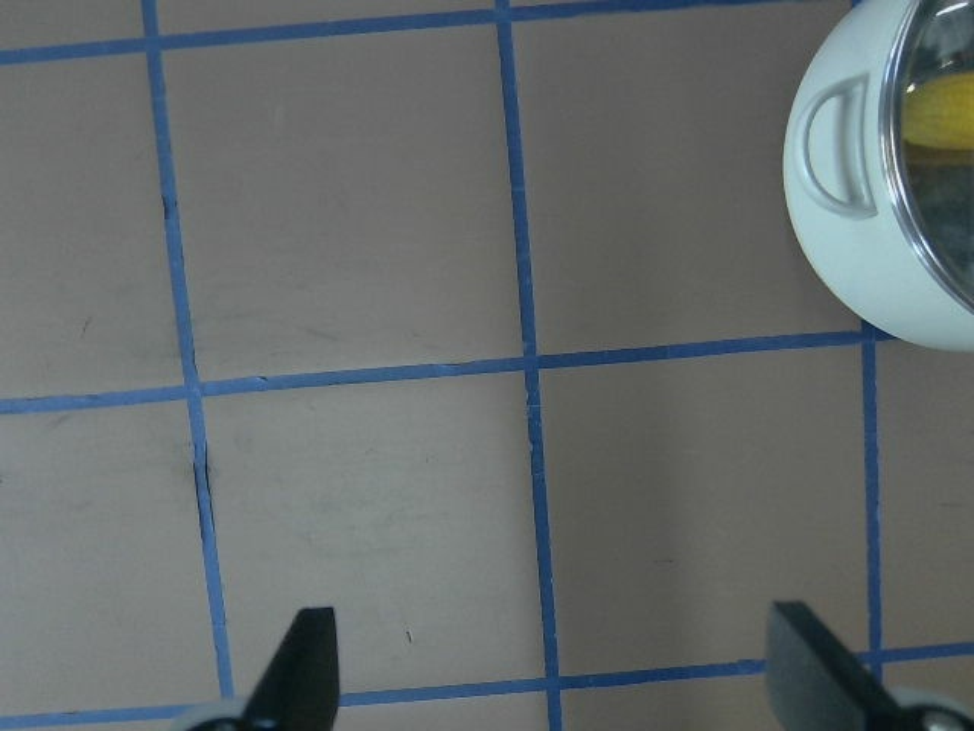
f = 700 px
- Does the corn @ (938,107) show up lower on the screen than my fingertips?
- No.
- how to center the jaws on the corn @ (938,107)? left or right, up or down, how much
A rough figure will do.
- Right by 25 cm; up by 18 cm.
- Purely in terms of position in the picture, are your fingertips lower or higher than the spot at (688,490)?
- Lower.
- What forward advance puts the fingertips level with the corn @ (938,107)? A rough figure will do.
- ~27 cm.
